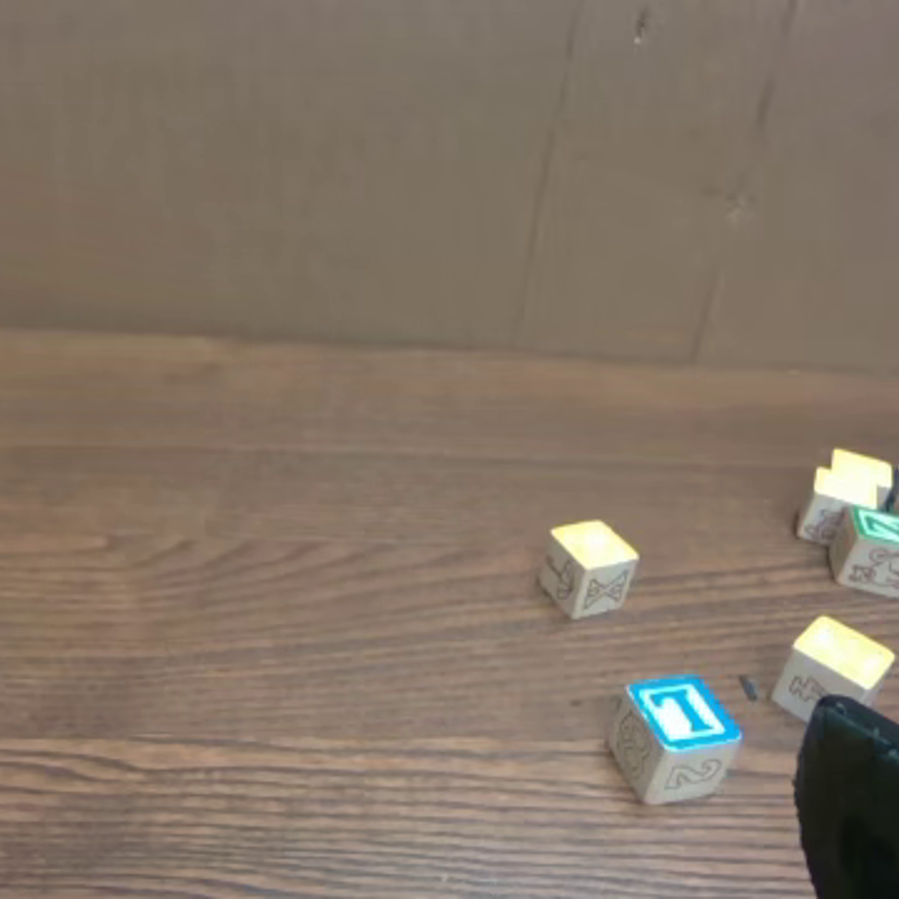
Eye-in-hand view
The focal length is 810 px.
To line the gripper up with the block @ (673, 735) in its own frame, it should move 10.5 cm right and 13.8 cm down.
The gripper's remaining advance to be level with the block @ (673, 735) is 13.6 cm.
